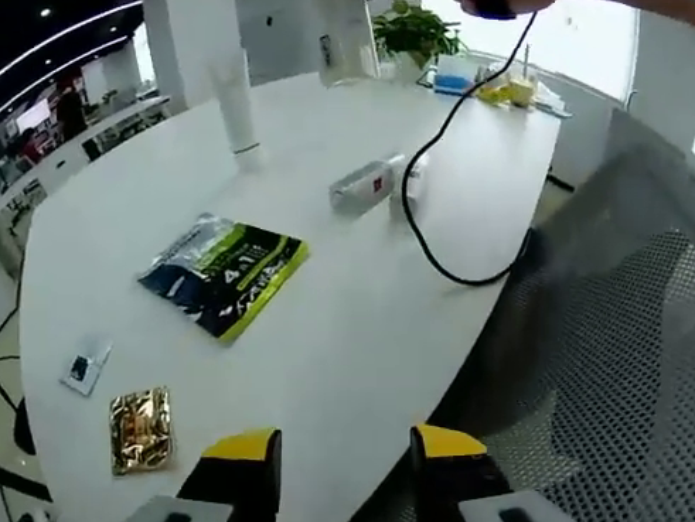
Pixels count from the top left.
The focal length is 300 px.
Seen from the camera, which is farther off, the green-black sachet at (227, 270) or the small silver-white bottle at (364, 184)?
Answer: The small silver-white bottle is more distant.
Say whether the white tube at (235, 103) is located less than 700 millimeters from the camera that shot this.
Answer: yes
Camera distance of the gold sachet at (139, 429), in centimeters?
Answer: Its depth is about 14.8 centimeters.
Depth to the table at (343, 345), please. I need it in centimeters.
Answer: About 19.9 centimeters.
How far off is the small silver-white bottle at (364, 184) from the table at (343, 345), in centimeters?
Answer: Close to 18.2 centimeters.
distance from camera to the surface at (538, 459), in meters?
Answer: Approximately 0.116 meters.
